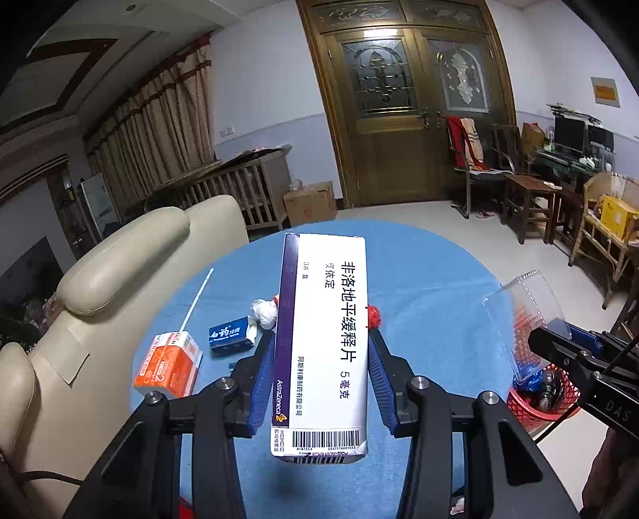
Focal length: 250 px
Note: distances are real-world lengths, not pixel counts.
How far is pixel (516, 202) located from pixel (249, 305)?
Around 220.0 cm
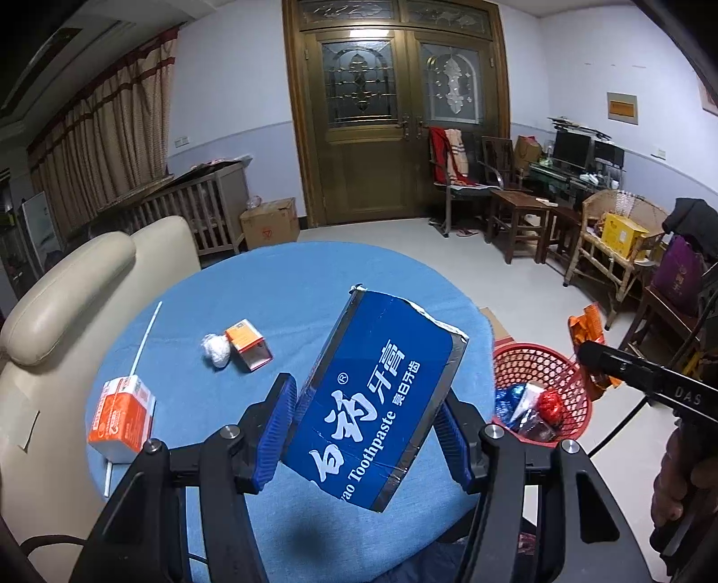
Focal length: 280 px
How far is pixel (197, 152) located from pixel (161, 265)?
Around 213.6 cm
